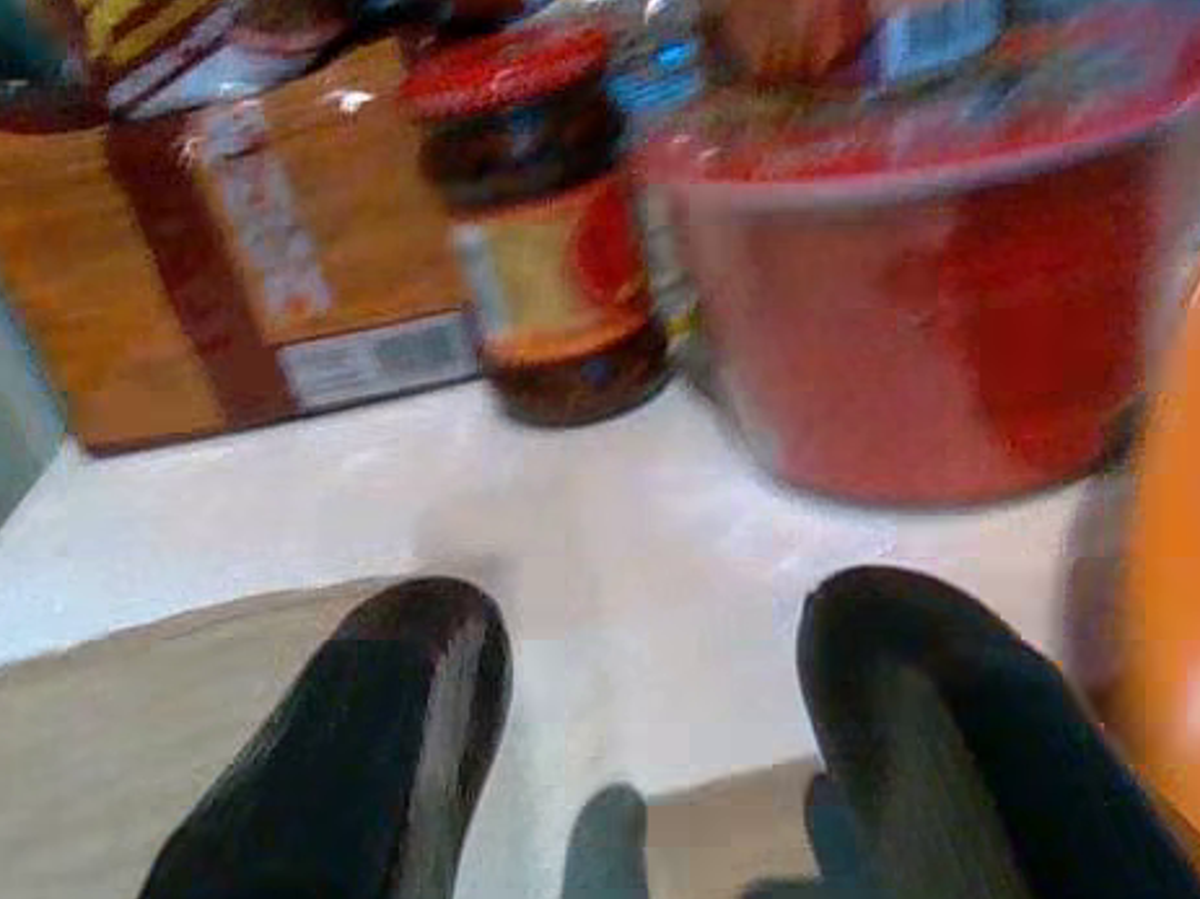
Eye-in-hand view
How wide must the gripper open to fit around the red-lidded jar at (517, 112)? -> 0.054m
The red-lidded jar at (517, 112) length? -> 0.121m
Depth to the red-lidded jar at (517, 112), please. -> 0.293m
